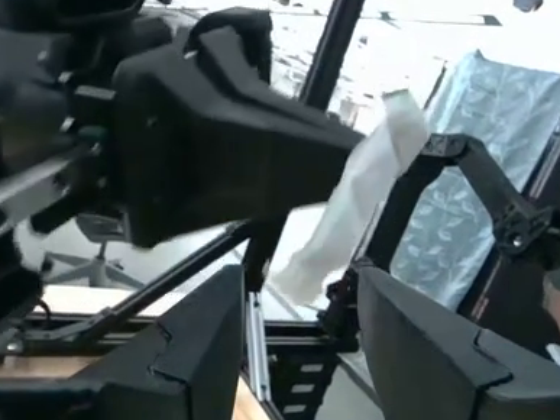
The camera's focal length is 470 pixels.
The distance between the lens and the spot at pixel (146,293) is 66.1 cm.
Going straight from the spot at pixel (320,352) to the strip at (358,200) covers 75.3 cm.
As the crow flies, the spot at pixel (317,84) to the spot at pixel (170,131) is 54.5 cm.
